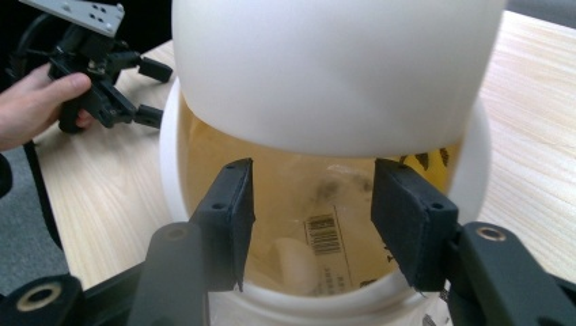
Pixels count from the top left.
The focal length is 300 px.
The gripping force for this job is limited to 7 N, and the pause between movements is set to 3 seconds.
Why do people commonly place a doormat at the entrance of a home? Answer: A doormat allows people to wipe dirt and moisture from their shoes before entering.
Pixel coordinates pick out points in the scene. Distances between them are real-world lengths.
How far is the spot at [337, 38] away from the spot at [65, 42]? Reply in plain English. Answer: Measured in 3D, the distance from the spot at [337, 38] to the spot at [65, 42] is 33.7 centimetres.
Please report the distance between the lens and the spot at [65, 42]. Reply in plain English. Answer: The depth of the spot at [65, 42] is 28.9 centimetres.
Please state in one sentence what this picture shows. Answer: The picture shows dark gripper fingers in front of a white container with yellowish plastic material inside and a smooth white rounded object above it, while a hand holds another black device at the left.
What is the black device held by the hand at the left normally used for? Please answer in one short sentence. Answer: It is normally used for gripping and picking up objects.
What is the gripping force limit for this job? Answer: 7 N
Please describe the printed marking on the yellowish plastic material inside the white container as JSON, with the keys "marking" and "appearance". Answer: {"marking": "barcode", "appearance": "dark parallel lines"}
